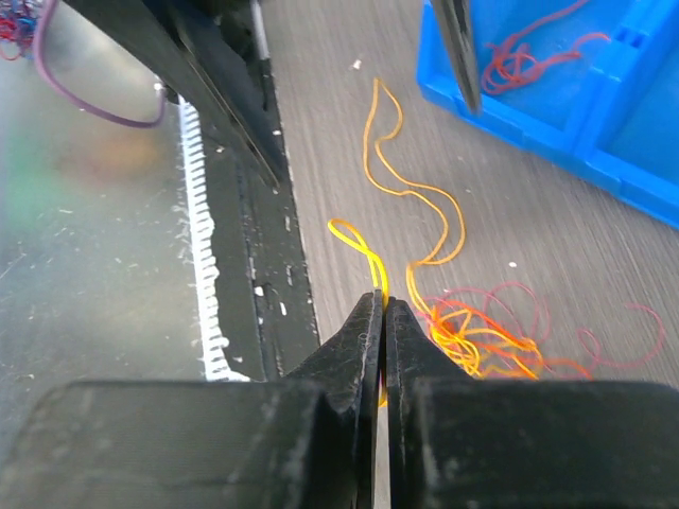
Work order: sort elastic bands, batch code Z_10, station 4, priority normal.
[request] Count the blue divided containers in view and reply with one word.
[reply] One
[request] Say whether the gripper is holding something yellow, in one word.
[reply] Yes
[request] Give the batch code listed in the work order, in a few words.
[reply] Z_10
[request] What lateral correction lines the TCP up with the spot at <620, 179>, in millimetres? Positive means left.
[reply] -170
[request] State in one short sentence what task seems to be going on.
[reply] A gripper seems to be picking up and sorting coloured strings or bands.
